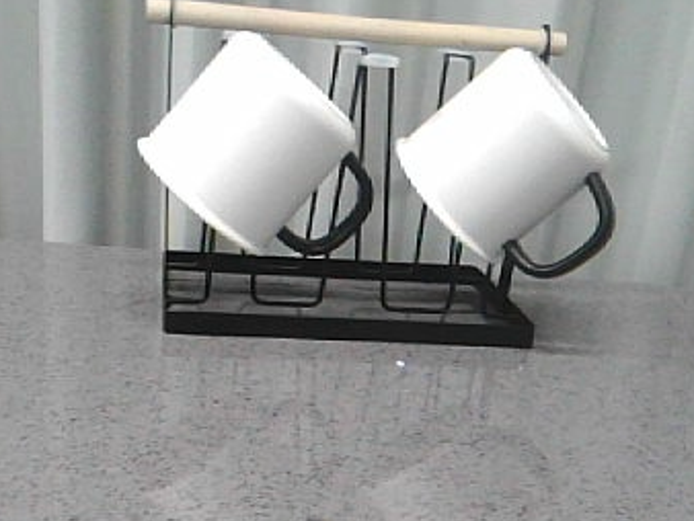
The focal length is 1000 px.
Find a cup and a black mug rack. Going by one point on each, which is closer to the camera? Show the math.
Cup: pixel (251, 140), depth ≈ 52.9 cm
Black mug rack: pixel (397, 296), depth ≈ 68.9 cm
Compare the depths: 52.9 < 68.9
Closer to the camera: cup
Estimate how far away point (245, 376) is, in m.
0.544
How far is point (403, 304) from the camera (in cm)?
68.1
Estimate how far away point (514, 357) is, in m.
0.606
